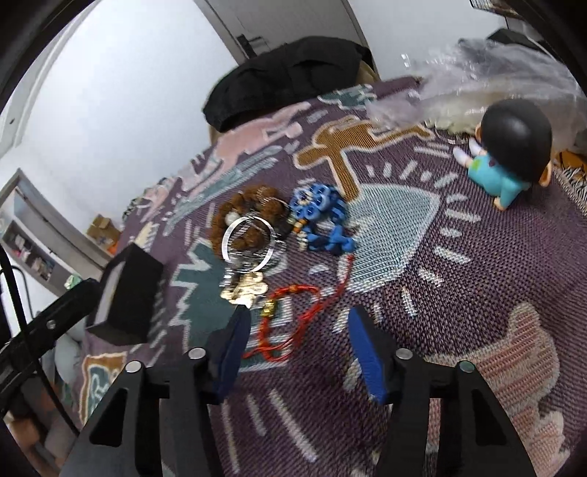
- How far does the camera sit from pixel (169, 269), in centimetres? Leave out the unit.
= 26.3
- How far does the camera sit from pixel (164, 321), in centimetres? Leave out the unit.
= 21.1
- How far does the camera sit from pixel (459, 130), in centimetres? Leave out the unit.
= 16.8
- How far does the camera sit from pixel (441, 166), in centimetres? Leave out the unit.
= 17.0
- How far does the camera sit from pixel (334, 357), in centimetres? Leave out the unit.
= 12.4
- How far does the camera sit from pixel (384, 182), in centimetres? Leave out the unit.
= 18.7
